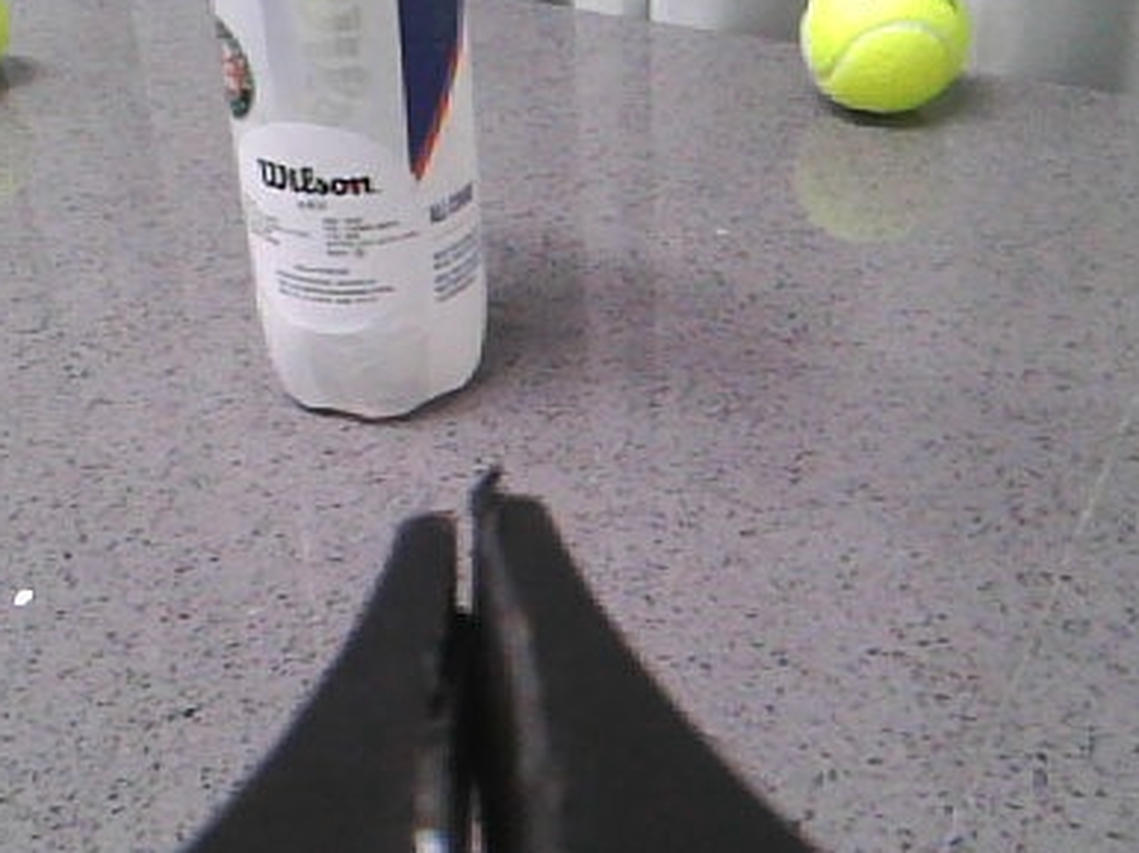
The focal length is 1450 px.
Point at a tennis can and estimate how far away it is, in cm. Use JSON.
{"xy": [337, 54], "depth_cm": 39.2}
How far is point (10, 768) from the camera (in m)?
0.340
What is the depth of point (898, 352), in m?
0.473
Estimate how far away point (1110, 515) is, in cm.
39.9
